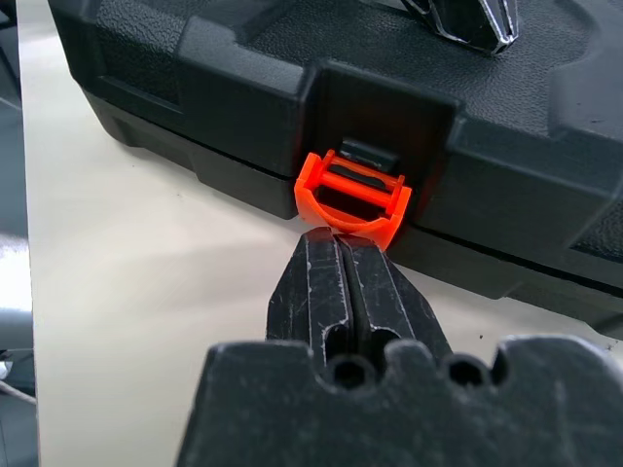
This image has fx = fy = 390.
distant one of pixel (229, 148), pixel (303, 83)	Pixel (229, 148)
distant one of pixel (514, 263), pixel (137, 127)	Pixel (137, 127)
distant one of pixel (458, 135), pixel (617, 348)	Pixel (617, 348)
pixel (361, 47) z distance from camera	10.3 cm
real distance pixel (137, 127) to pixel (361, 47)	8.3 cm
